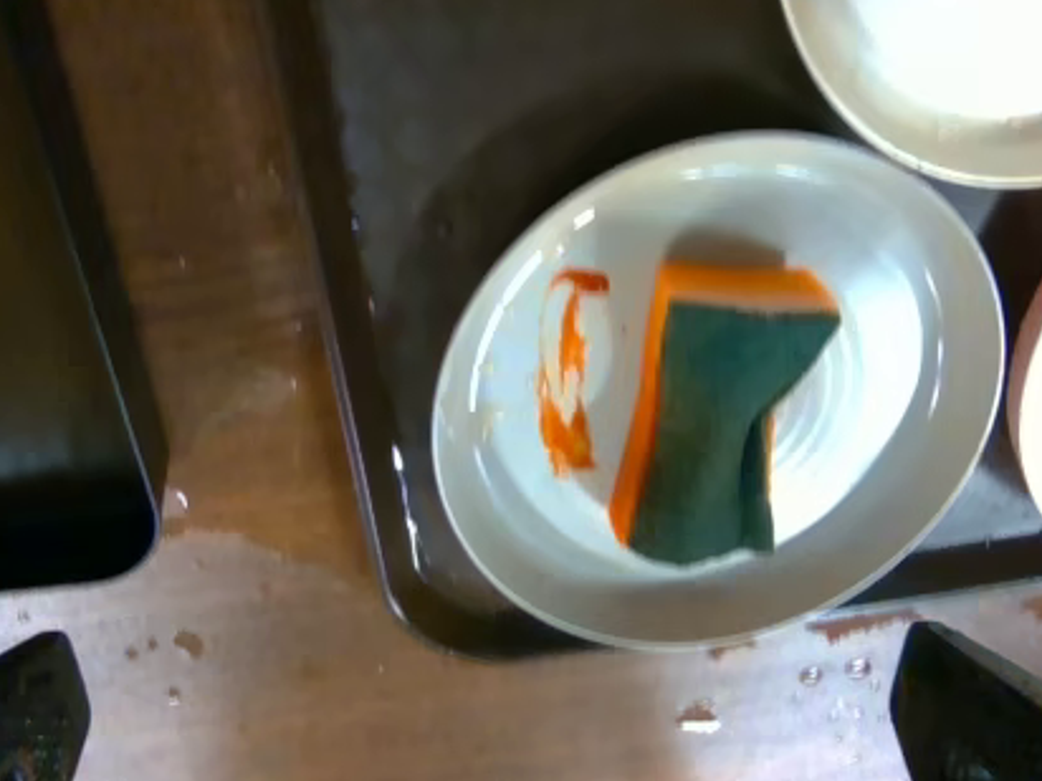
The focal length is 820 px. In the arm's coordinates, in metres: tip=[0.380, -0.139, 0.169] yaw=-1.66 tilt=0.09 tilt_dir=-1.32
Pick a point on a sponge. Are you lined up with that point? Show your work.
Sponge: pixel (709, 408)
Where the gripper would land: (445, 257)
Offset right in the picture ~ 0.079 m
Offset up in the picture ~ -0.039 m
Picture right, in the arm's axes = (cos(yaw), sin(yaw)) = (cos(-1.66), sin(-1.66)) = (-0.089, -0.996)
Picture up, in the arm's axes = (-sin(yaw), cos(yaw)) = (0.996, -0.089)
Move = offset right * picture right + offset up * picture up = 0.079 * (-0.089, -0.996) + (-0.039) * (0.996, -0.089) = (-0.046, -0.075) m
Target = tip + move = (0.380, -0.139) + (-0.046, -0.075) = (0.334, -0.214) m
Length of the move = sqrt((-0.046)**2 + (-0.075)**2) = 0.088 m
Lined up (within 0.02 m)? 0.088 >= 0.02, so no
